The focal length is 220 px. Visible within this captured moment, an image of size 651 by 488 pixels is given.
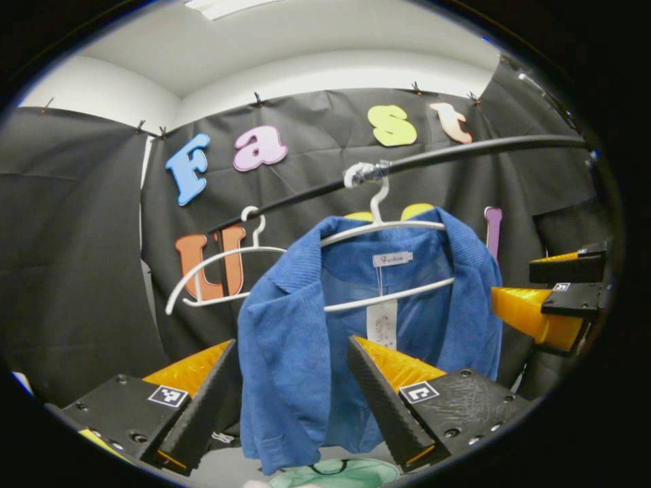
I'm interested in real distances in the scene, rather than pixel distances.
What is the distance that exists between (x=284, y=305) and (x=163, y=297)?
30.47 inches

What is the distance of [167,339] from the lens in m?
0.627

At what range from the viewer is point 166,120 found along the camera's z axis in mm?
1069

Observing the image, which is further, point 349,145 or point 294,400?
point 349,145

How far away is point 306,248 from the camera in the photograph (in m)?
0.205

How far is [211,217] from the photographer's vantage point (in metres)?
0.690

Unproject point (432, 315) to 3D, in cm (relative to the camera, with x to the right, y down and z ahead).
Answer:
(13.9, 10.0, 23.9)

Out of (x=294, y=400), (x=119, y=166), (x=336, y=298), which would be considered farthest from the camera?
(x=119, y=166)

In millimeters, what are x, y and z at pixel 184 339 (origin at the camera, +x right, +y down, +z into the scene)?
(-539, 432, 643)

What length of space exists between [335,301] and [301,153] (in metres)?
0.635

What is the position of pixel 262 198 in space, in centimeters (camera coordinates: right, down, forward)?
(-20.5, -17.5, 68.5)

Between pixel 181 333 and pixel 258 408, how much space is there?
0.698 meters

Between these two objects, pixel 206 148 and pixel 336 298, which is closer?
pixel 336 298

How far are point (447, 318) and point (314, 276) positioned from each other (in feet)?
0.596

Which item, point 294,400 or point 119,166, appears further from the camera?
point 119,166

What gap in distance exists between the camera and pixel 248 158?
2.277 feet

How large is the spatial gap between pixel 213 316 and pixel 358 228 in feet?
2.201

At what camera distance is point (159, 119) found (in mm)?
1006

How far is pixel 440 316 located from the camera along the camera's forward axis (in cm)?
23.4

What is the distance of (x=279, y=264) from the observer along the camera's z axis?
209 millimetres

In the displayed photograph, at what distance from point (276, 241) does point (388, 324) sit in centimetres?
50.6

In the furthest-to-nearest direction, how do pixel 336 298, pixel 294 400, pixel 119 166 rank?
pixel 119 166
pixel 336 298
pixel 294 400

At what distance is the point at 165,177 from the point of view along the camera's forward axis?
2.264ft
